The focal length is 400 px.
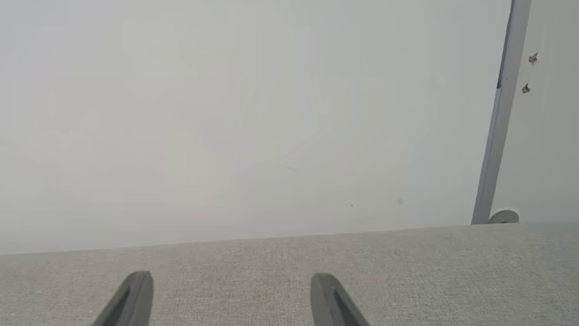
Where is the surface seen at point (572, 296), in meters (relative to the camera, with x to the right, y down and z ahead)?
(0.201, 0.096, 0.306)

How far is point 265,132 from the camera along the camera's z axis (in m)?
0.511

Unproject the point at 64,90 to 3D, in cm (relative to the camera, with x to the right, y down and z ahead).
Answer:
(-26.8, -8.9, 46.1)

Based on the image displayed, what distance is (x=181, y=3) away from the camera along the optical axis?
17.81 inches

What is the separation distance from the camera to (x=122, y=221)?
1.727 ft

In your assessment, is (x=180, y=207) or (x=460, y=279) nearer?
(x=460, y=279)

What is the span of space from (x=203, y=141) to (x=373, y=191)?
0.761 feet

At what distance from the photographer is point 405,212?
569 millimetres

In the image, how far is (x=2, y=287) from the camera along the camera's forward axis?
34.0 cm

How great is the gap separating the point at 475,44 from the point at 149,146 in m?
0.399

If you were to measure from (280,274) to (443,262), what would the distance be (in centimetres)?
13.4

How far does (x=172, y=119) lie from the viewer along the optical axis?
49.1 centimetres

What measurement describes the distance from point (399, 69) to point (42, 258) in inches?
17.93

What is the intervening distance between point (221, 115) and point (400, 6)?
0.230m

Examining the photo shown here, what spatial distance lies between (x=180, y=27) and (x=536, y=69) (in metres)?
0.442

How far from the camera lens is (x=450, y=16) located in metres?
0.496

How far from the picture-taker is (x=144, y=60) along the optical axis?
46.5 centimetres

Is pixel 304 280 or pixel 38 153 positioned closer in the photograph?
pixel 304 280

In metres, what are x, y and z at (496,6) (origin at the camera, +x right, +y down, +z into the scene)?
(0.224, -0.169, 0.501)

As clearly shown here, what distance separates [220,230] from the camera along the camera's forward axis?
548mm

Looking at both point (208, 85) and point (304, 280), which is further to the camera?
point (208, 85)
